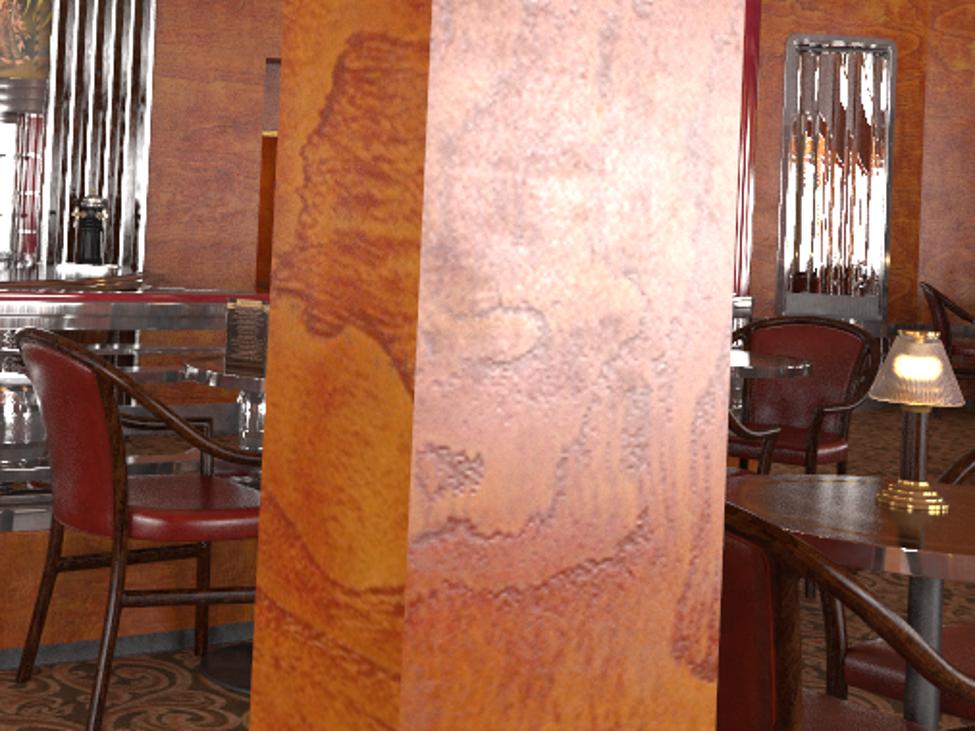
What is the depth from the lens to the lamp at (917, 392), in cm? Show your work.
Edges: (926, 330), (899, 510)
Real span parallel to the image plane: about 26.4 cm
Span in the image = sqrt((926 - 899)^2 + (510 - 330)^2) = 182 px
Focal length: about 1710 px
Distance from the camera = focal length * real span / span in the image = 1710 * 26.4 / 182 = 248.0 cm
